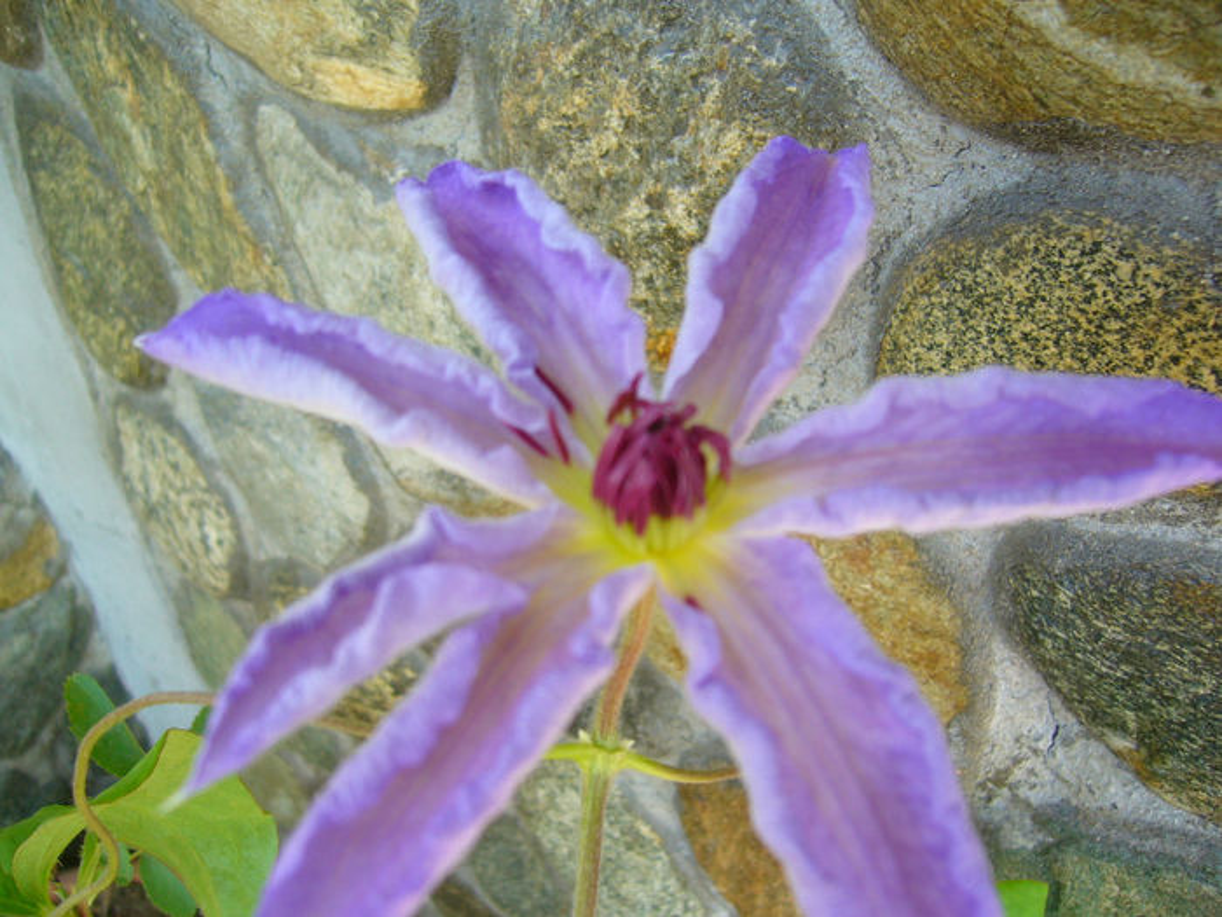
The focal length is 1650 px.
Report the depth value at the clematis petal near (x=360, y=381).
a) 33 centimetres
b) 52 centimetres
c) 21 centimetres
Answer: c
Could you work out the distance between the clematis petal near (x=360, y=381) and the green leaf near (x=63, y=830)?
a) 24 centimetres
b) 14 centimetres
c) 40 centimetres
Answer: b
